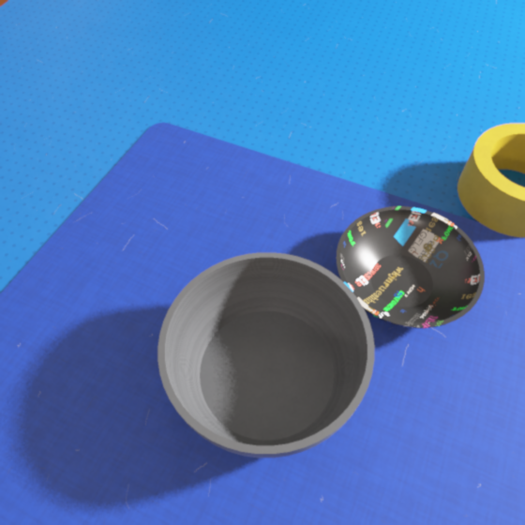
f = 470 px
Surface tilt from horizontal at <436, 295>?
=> 32°.
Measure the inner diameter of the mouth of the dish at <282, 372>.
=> 0.140 m.
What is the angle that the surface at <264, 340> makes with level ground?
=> 0°.
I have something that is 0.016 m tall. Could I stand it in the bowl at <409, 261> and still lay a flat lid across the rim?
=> Yes.
